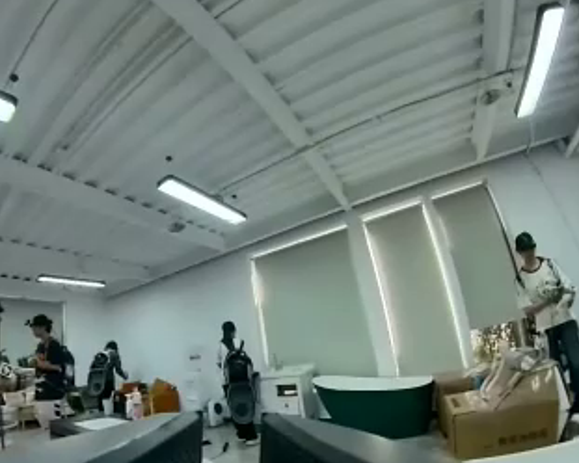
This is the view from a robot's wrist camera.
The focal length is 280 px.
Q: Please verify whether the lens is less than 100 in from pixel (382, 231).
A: no
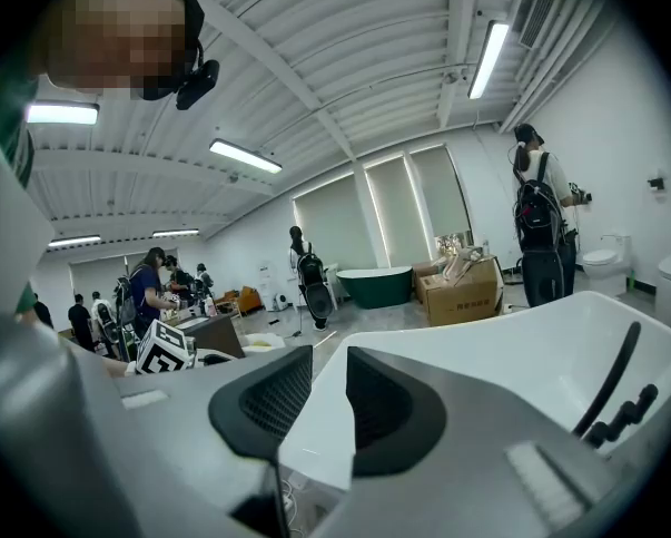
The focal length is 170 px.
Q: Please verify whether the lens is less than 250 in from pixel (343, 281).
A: yes
